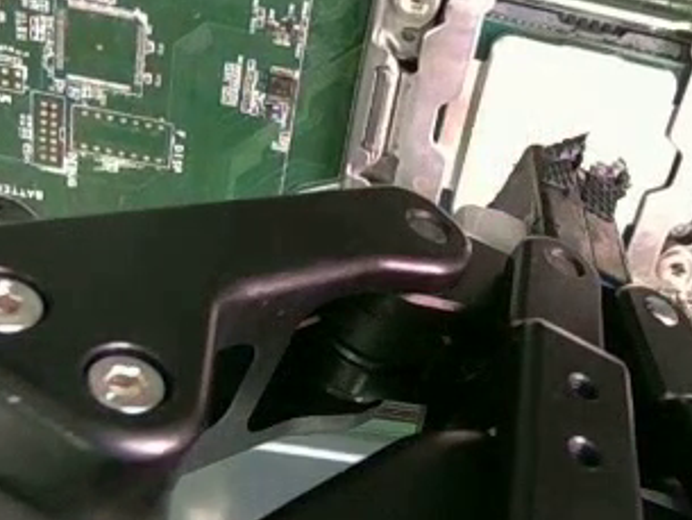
**What's the distance from my viewpoint to point (187, 380) in mm?**
77 millimetres.

**What's the distance from my viewpoint to point (110, 284) in mm?**
84 millimetres.

**What's the distance from my viewpoint to point (55, 332) in mm?**
77 millimetres.

**What's the distance from my viewpoint to point (423, 353) in mm?**
112 millimetres.

